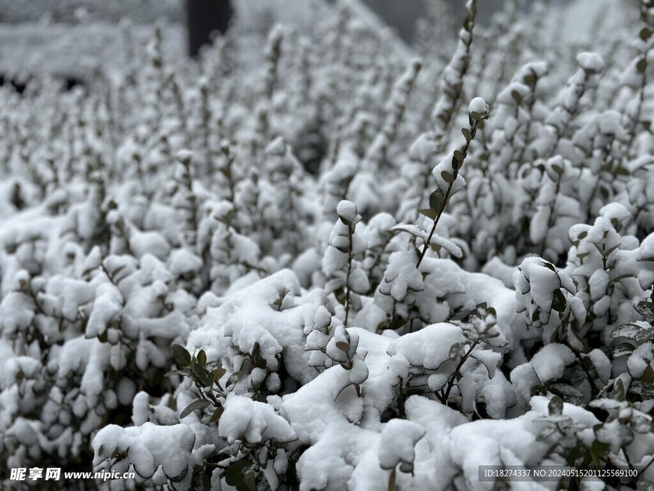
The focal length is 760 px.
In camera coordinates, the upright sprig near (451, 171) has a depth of 63.4cm.
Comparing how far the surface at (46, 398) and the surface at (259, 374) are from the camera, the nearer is the surface at (259, 374).
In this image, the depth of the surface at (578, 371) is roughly 66.3cm.
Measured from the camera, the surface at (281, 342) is 65.0cm away.
